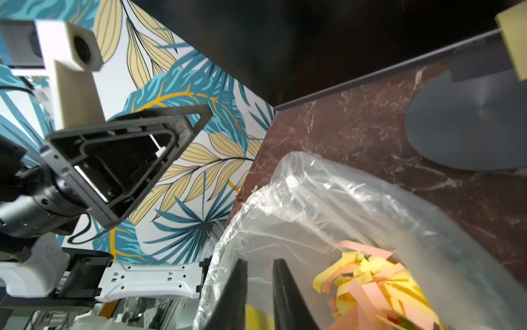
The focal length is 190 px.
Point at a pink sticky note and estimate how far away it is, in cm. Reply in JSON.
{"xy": [383, 253], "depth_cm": 24.9}
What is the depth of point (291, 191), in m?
0.173
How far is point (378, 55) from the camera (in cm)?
23.2
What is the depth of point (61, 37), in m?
0.137
